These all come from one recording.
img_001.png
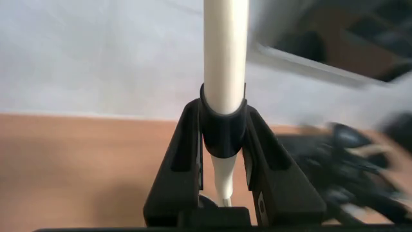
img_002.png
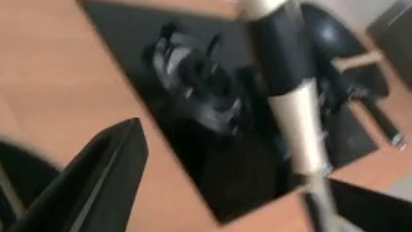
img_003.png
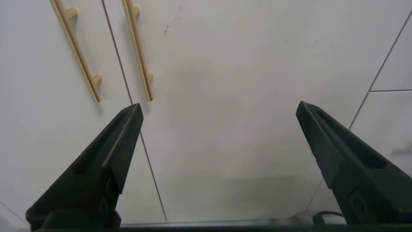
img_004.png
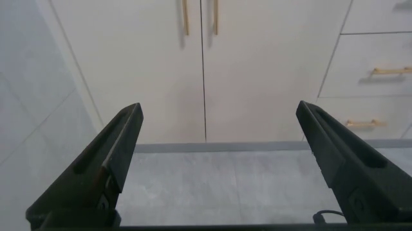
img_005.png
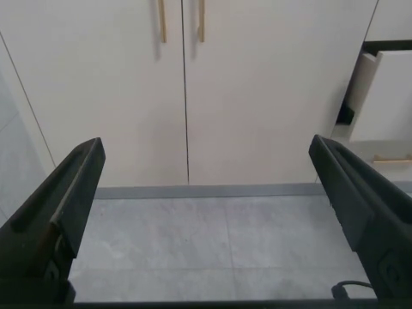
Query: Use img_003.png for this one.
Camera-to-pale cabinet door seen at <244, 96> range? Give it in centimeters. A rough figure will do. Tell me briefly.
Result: Depth: 33 cm.
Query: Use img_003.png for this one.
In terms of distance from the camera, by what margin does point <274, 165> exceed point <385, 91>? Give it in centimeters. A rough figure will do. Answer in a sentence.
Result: I'd say 11 cm.
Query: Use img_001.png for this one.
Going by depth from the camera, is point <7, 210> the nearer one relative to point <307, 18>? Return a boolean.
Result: True
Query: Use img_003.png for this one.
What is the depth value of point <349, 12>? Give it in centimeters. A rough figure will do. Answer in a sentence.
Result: The camera is 26 cm from point <349, 12>.
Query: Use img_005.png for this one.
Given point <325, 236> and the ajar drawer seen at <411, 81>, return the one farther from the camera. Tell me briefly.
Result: Farther: point <325, 236>
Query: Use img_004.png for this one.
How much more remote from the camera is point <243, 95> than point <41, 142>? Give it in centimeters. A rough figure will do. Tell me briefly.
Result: 19 cm.
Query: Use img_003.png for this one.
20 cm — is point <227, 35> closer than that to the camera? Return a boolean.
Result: False
